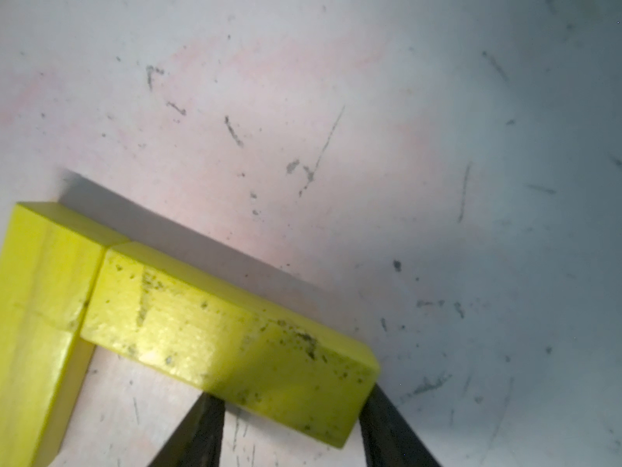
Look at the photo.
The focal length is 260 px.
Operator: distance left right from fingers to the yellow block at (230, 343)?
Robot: left by 1.7 centimeters
